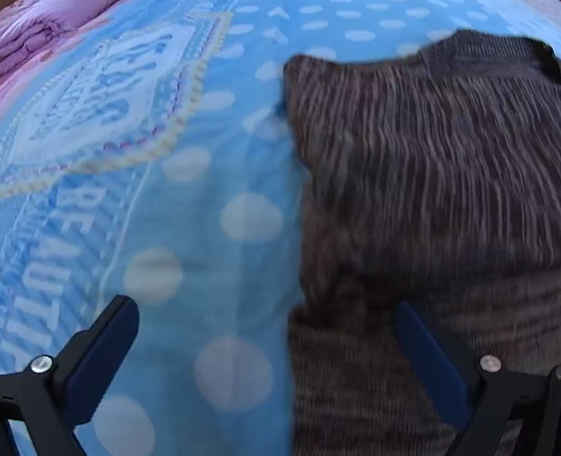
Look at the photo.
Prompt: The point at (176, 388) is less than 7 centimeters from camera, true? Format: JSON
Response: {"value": false}

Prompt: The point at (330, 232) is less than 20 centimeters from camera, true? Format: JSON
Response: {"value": true}

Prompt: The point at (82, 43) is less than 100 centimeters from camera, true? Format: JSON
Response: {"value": true}

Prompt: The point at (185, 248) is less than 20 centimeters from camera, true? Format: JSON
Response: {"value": true}

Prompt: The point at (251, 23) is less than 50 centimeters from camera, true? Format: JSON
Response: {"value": true}

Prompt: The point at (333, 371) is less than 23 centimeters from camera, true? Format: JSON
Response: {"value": true}

